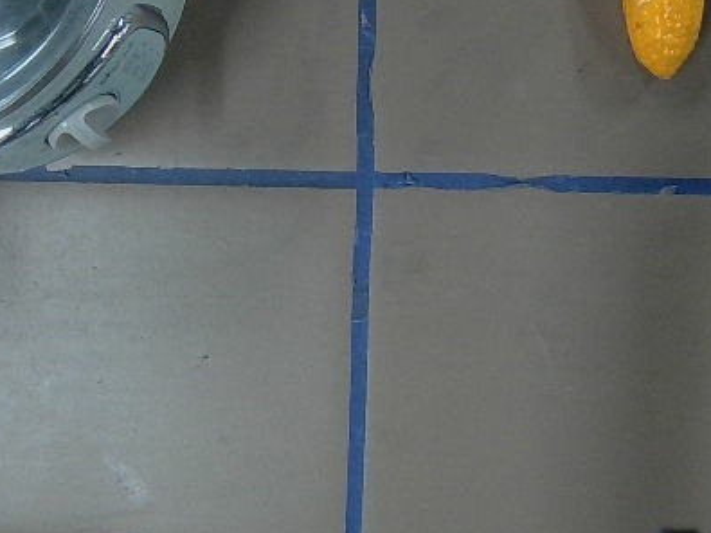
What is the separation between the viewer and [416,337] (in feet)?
1.646

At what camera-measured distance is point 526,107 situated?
1.588 ft

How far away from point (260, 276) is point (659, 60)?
254 mm

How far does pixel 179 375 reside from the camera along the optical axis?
1.656 ft

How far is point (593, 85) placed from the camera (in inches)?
18.99

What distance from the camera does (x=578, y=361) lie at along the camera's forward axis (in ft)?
1.652

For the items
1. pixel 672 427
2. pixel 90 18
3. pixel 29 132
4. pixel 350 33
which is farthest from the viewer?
pixel 672 427

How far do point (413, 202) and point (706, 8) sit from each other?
0.198m

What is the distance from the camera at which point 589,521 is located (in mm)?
516

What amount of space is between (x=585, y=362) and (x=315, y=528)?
192mm

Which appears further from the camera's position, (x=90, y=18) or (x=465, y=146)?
(x=465, y=146)

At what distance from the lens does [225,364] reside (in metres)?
0.504

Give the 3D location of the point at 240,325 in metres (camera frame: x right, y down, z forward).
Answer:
(-0.069, 0.035, 0.501)

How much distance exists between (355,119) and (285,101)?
0.042 metres

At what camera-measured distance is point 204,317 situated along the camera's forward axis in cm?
50.0

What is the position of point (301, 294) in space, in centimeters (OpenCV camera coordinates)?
(-3.2, 1.7, 49.8)

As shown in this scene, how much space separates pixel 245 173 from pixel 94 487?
0.215 m

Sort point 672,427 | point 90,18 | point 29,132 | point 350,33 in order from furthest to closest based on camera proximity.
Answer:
point 672,427 > point 350,33 > point 29,132 > point 90,18

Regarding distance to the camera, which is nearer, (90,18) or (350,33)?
(90,18)

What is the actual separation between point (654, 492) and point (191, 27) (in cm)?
38.9

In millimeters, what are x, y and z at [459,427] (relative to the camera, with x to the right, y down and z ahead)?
(63, 97, 509)

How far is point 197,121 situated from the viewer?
0.485 meters
